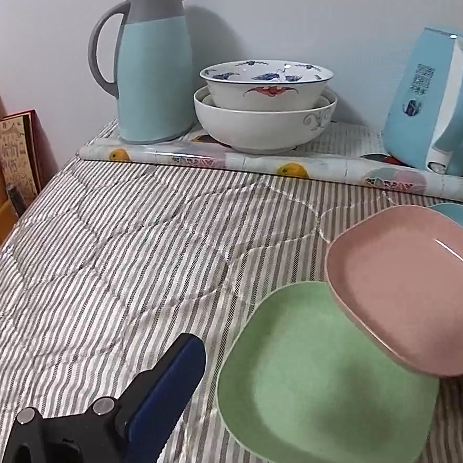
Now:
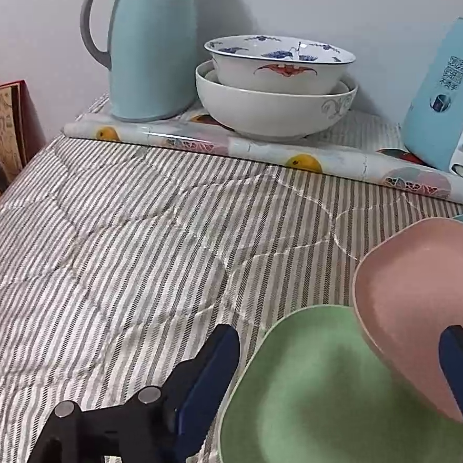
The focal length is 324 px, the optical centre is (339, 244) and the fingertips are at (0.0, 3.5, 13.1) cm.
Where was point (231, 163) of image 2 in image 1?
[229, 175]
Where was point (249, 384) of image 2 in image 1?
[242, 351]
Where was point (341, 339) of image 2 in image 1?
[320, 309]
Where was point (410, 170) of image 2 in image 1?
[387, 170]
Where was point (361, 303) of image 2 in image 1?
[335, 279]
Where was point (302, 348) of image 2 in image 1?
[287, 319]
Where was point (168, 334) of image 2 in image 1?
[178, 315]
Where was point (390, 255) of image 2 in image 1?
[359, 239]
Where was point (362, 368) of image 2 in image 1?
[341, 333]
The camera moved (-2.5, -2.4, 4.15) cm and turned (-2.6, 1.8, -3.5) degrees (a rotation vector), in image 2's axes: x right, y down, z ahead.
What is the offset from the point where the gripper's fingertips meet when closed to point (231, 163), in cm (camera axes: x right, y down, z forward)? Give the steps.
Match in image 1: (229, 175)
Lens distortion: too large to triangulate
Depth by eye ≈ 32.5 cm
Right of the camera ≈ -11.5 cm
Down from the camera ≈ -8.6 cm
From the fingertips = (right, down, depth) − fingertips = (-11.5, -8.6, 32.5) − (0.0, 3.5, 13.1) = (-11.5, -12.1, 19.4) cm
Would the fingertips close on that exact spot? no
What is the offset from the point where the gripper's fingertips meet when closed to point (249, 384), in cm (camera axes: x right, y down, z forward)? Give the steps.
Match in image 1: (242, 351)
Lens distortion: too large to triangulate
Depth by eye ≈ 17.3 cm
Right of the camera ≈ -5.3 cm
Down from the camera ≈ 8.3 cm
From the fingertips = (right, down, depth) − fingertips = (-5.3, 8.3, 17.3) − (0.0, 3.5, 13.1) = (-5.3, 4.8, 4.2) cm
Would the fingertips close on that exact spot? no
